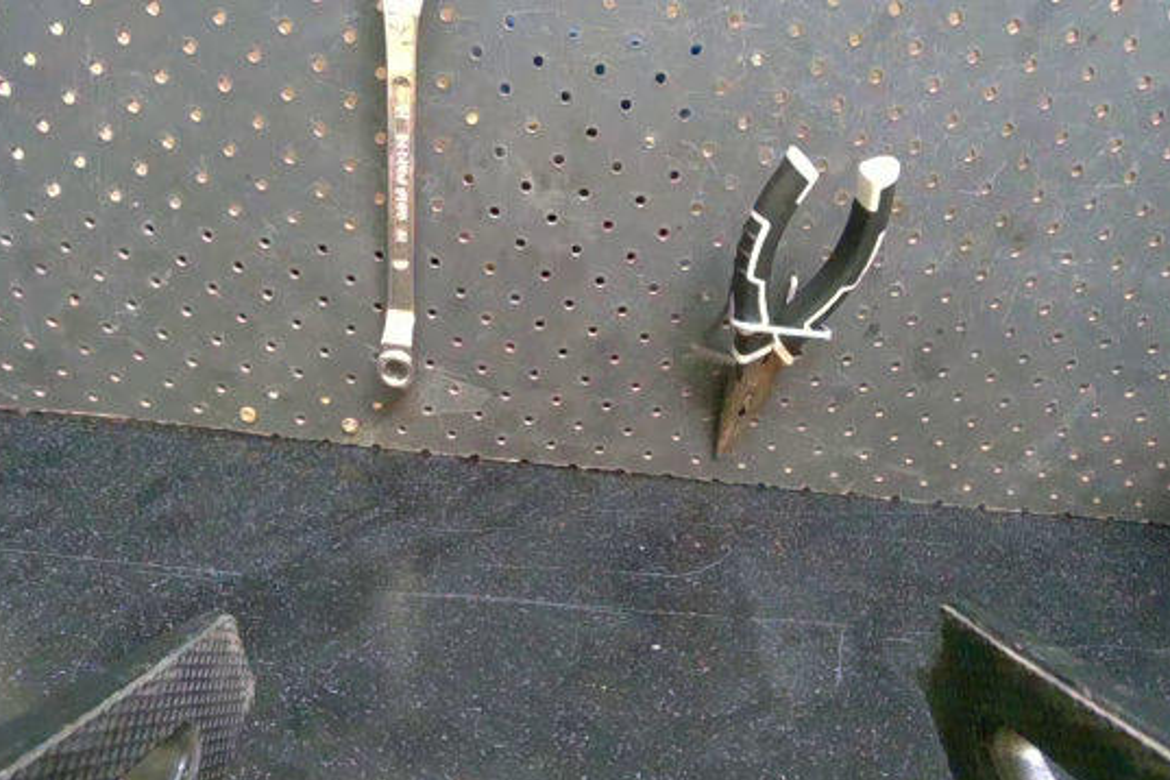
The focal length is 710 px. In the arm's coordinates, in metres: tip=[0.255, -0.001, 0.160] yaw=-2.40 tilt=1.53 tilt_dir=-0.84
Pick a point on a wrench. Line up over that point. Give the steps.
Wrench: at (395, 197)
Where the gripper would land: below the picture
Offset right in the picture: about -0.091 m
Offset up in the picture: about 0.242 m
Picture right, in the arm's axes = (cos(yaw), sin(yaw)) = (cos(-2.40), sin(-2.40)) = (-0.737, -0.675)
Picture up, in the arm's axes = (-sin(yaw), cos(yaw)) = (0.675, -0.737)
Move = offset right * picture right + offset up * picture up = -0.091 * (-0.737, -0.675) + 0.242 * (0.675, -0.737) = (0.230, -0.117) m
New position = tip + move = (0.255, -0.001) + (0.230, -0.117) = (0.485, -0.118) m
Length of the move = sqrt(0.230^2 + (-0.117)^2) = 0.258 m
Lined up already (within 0.02 m)? 0.258 >= 0.02, so no
